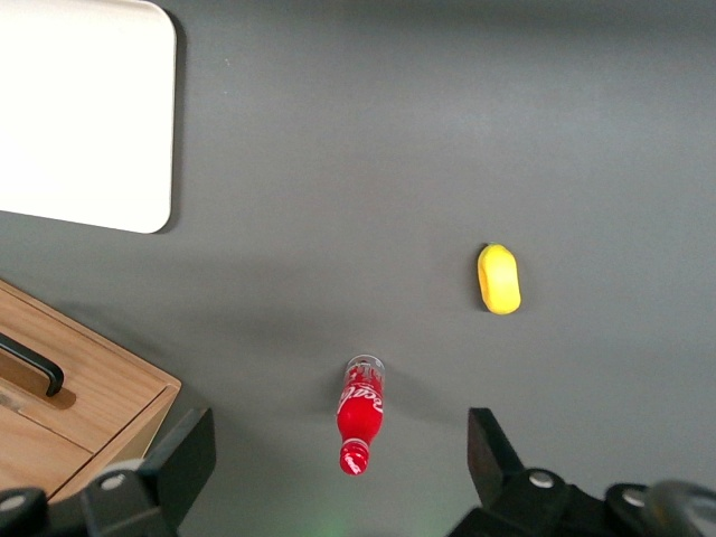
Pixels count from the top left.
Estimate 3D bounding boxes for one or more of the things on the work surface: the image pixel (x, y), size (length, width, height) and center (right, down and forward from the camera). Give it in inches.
1. red soda bottle: [359, 412], [1.9, 1.7, 7.2], [0.2, 6.0, 19.8] in
2. yellow mango: [497, 266], [3.1, 1.7, 2.0], [6.6, 0.3, 20.6] in

